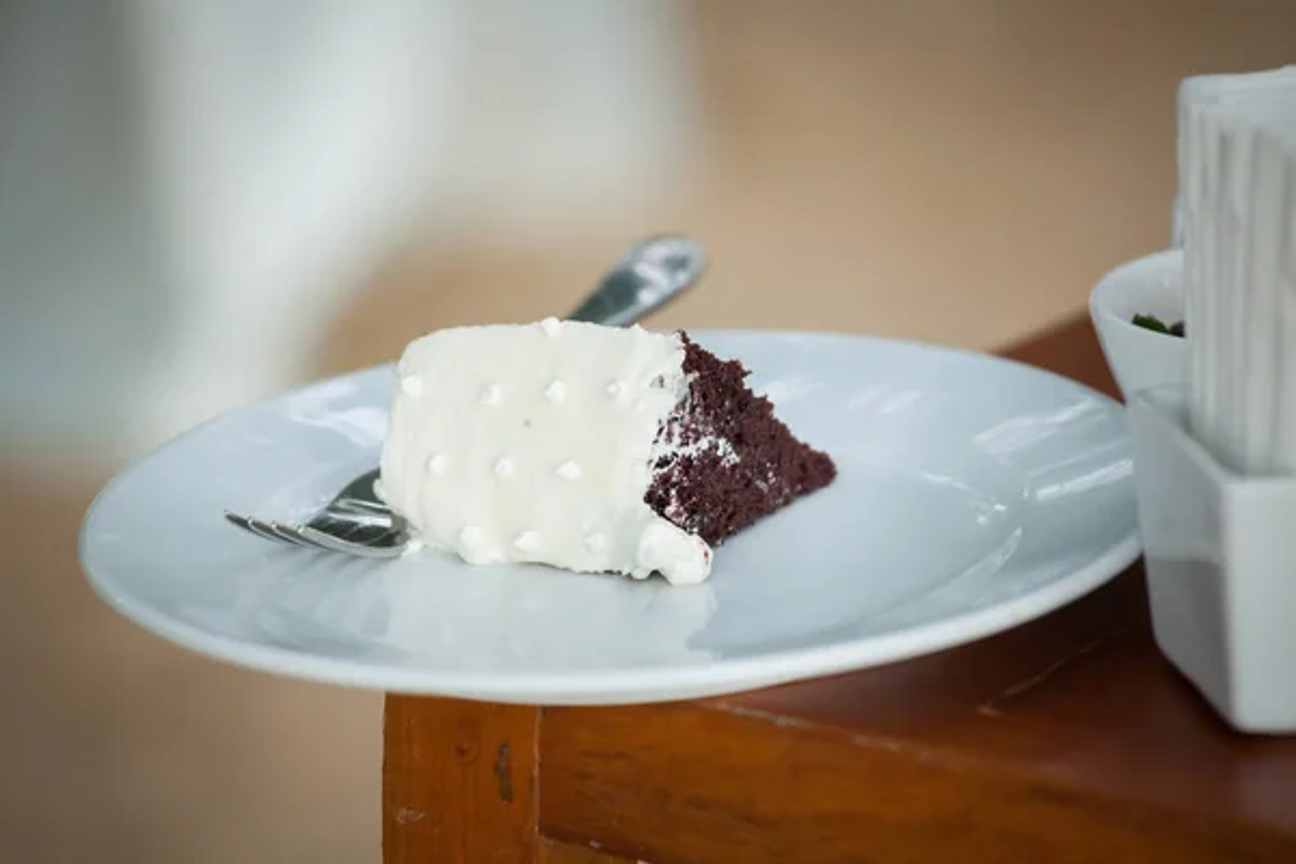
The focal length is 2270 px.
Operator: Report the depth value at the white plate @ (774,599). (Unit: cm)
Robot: 46 cm
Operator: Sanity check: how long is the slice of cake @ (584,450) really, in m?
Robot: 0.10 m
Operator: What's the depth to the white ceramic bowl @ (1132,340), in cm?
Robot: 46 cm
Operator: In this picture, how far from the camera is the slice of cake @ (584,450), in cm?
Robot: 51 cm
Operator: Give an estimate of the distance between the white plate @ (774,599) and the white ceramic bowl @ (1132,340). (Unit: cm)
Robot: 9 cm
